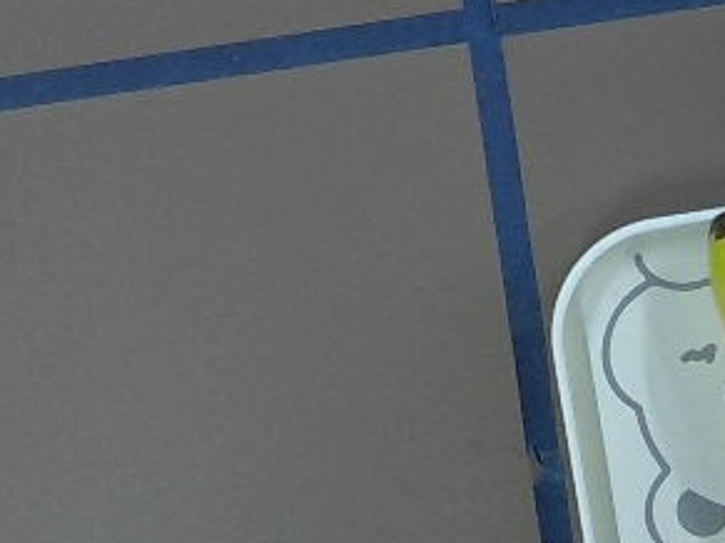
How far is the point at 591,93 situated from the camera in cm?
33.5

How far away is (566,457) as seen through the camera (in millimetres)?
353

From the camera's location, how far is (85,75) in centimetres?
34.5

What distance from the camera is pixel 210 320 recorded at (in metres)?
0.35

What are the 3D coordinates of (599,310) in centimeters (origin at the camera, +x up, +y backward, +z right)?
(-1.2, -34.3, 7.0)

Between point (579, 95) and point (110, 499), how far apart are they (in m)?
0.19

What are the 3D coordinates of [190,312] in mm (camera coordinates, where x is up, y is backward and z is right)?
(-12, -354, -51)

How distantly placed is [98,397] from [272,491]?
0.06 m

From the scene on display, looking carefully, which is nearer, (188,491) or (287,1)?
(287,1)

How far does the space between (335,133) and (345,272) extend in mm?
42

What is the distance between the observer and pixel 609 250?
0.33 meters

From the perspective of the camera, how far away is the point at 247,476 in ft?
1.18

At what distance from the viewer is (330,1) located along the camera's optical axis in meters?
0.34

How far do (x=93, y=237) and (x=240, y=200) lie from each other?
0.05m

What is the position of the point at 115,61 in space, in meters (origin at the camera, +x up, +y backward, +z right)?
(0.062, -0.343, -0.072)

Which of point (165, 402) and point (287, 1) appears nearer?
point (287, 1)

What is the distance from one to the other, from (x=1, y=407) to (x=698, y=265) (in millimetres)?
215

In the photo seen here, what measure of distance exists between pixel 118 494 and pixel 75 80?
126 millimetres

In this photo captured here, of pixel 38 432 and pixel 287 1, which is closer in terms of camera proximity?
pixel 287 1

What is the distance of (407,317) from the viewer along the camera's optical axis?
0.35m

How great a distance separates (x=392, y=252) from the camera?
1.137 ft
